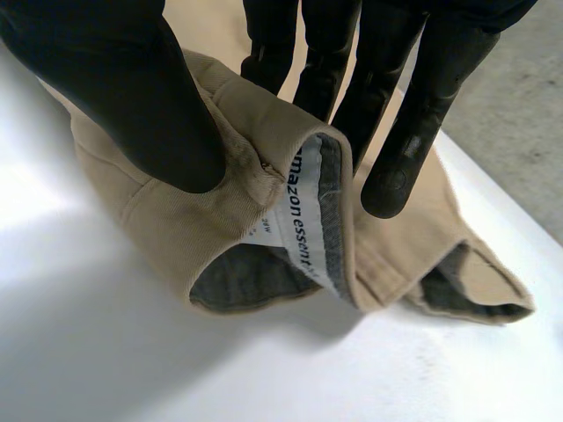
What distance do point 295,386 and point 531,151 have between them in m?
0.658

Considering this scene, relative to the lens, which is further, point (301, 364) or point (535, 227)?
point (535, 227)

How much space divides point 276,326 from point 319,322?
0.085 feet

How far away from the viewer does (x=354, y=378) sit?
16.0 centimetres

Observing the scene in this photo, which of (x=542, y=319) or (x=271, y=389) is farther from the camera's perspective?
(x=542, y=319)

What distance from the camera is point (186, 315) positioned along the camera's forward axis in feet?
0.451

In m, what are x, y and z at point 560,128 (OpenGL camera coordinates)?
(0.470, 0.132, -0.571)

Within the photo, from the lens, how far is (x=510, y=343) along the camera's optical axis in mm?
262

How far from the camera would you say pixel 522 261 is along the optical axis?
0.403 m

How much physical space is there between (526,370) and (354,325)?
16.4cm

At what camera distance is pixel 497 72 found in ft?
2.009

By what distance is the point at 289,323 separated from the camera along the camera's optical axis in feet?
0.523

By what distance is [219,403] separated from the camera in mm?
124

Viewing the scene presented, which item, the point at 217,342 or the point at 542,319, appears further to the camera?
the point at 542,319

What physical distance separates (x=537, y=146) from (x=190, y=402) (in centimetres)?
69.8

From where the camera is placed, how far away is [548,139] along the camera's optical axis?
584mm

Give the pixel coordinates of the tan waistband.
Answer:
[265,212]

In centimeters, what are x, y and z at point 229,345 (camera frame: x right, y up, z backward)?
(-2.0, -5.5, -13.9)
